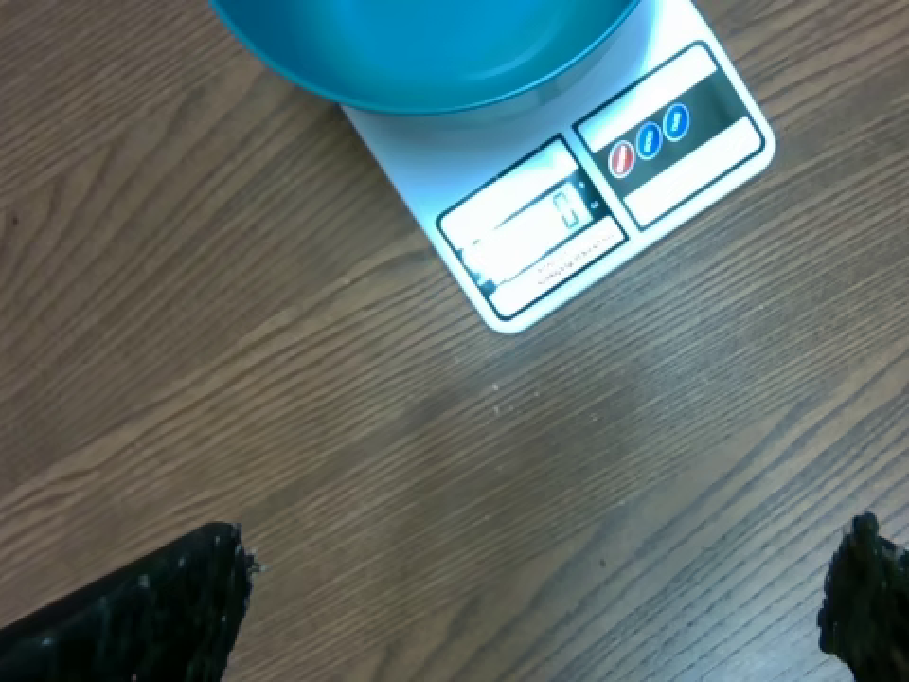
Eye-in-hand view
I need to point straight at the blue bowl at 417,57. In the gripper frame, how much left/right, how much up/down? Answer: Left 5.4 centimeters, then up 6.6 centimeters.
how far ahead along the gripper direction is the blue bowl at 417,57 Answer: 21.3 centimeters.
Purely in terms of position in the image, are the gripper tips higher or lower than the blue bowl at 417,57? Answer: Lower.
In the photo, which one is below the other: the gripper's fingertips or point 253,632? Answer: Point 253,632.
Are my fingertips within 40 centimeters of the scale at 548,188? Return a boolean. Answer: True
